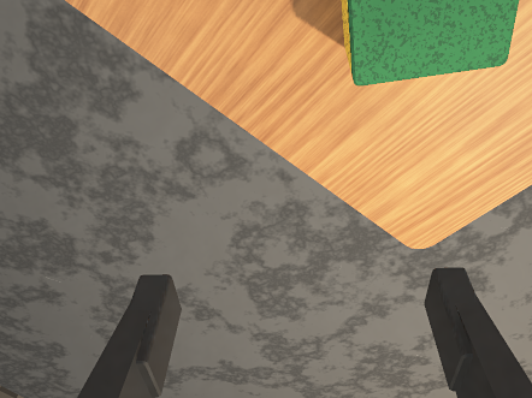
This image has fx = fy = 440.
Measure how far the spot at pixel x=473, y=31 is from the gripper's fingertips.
5 inches.
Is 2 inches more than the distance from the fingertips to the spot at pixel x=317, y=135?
No.
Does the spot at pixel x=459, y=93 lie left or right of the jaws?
Right.
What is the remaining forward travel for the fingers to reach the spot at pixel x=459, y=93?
5 inches.
